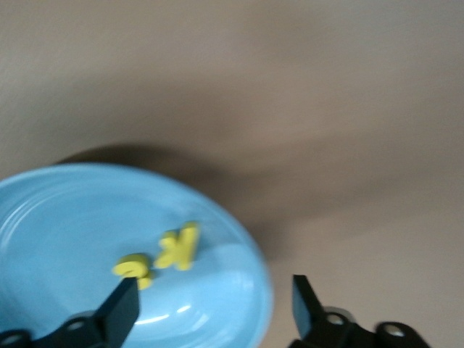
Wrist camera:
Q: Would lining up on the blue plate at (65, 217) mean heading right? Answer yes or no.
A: No
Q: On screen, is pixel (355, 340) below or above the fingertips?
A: Below
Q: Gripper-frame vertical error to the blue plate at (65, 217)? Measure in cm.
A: 3.7 centimetres up
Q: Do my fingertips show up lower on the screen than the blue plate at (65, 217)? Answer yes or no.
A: Yes
